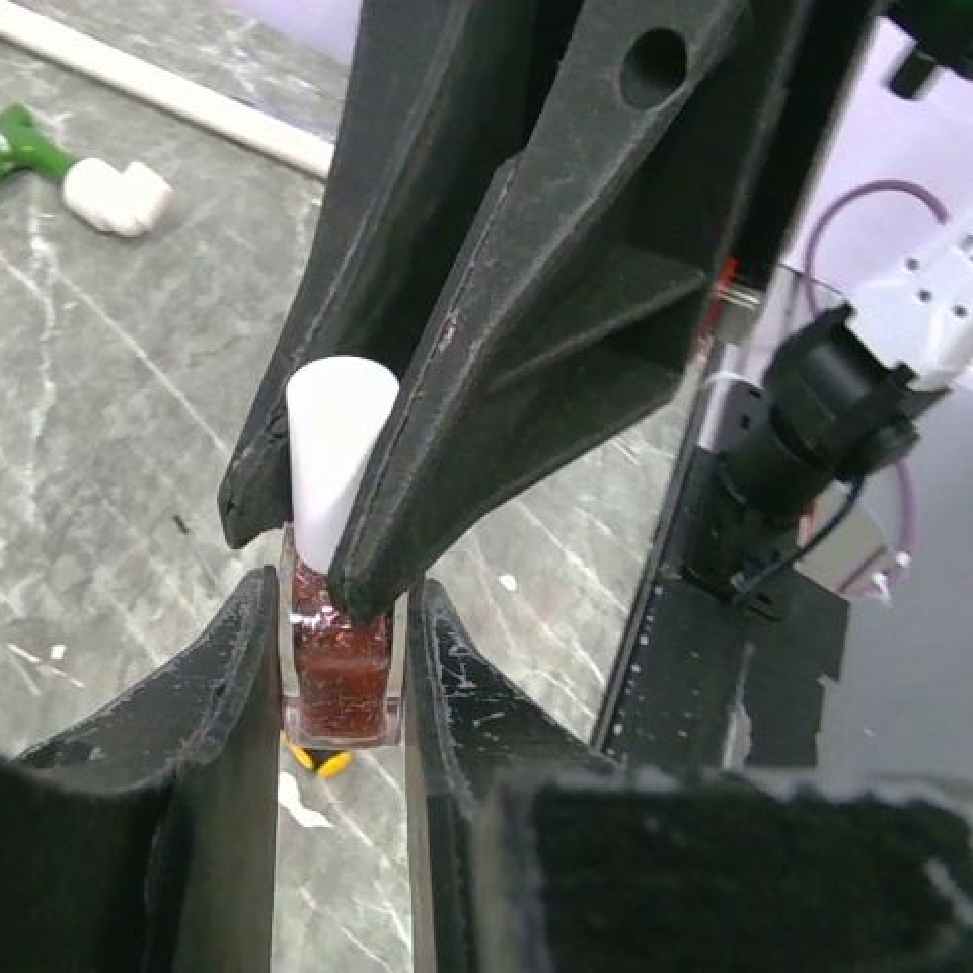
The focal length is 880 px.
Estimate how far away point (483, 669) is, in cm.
10.6
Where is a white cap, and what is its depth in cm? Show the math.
Position in the image: (116, 197)
Edge pixels: (76, 164), (154, 222)
Span in the image = sqrt((154 - 76)^2 + (222 - 164)^2) = 97 px
Physical span: about 6.2 cm
Depth = focal length * physical span / span in the image = 880 * 6.2 / 97 = 56.2 cm
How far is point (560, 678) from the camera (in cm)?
47.7
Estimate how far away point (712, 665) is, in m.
0.504
